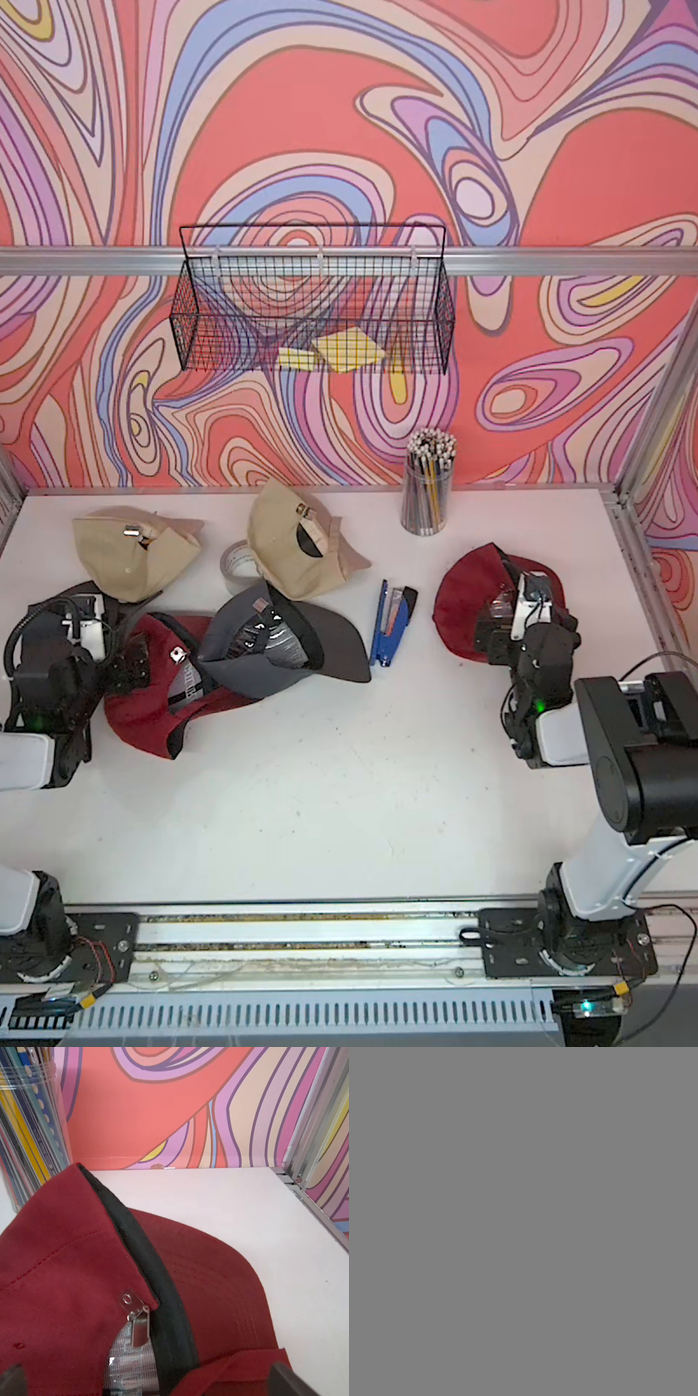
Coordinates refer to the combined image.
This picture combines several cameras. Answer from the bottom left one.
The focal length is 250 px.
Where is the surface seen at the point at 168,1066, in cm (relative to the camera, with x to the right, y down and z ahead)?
(-1.1, -20.7, 37.2)

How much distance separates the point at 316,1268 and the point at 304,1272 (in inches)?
0.67

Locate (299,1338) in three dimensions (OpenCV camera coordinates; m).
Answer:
(0.102, 0.091, 0.215)

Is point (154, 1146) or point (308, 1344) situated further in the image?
point (154, 1146)

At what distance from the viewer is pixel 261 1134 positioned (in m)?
0.451

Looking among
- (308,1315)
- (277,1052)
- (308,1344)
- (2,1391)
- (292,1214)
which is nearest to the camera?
(2,1391)

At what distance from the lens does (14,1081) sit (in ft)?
0.713

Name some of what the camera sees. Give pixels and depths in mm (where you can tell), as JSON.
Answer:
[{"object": "pencil jar", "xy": [21, 1127], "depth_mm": 239}, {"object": "table", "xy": [287, 1228], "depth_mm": 328}, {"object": "red cap", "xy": [52, 1313]}, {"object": "red strap", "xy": [226, 1369]}]

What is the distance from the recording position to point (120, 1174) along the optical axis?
39.3cm

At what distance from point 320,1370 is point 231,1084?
0.361 meters

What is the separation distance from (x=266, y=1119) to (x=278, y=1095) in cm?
3.5

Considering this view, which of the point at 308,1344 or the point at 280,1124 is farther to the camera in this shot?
the point at 280,1124

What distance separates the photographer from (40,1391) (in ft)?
0.421

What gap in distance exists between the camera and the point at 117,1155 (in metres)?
0.425

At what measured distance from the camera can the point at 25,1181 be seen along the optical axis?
26.8cm

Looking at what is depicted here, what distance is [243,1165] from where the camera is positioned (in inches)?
18.91

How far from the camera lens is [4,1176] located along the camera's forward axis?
27.3 centimetres

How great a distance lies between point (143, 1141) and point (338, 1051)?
29.7cm
